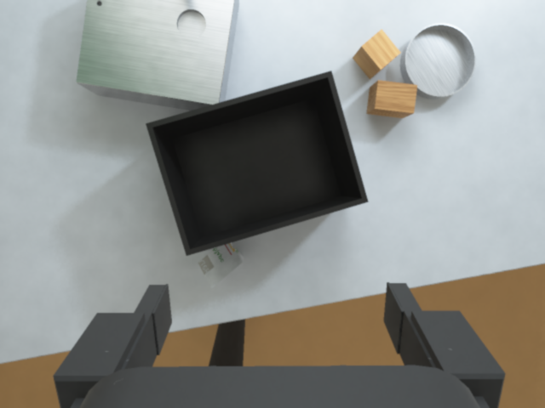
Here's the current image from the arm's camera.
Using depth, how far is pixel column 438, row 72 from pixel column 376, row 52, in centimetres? 11.2
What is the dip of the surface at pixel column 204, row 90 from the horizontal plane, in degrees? 0
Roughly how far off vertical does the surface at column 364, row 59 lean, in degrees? 0
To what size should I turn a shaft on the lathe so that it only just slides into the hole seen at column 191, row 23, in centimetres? 3.5
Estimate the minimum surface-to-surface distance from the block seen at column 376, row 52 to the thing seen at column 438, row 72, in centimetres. 1.6
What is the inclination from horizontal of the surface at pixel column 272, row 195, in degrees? 0
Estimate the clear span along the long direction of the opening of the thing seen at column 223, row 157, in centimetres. 20.3
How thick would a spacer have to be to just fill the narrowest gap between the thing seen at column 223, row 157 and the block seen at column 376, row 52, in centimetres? 7.2
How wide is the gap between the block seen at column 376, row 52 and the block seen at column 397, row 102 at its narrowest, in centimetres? 1.1
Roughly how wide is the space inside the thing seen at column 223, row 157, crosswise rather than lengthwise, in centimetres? 14.2
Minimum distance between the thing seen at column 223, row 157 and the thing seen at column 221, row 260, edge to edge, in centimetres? 0.6
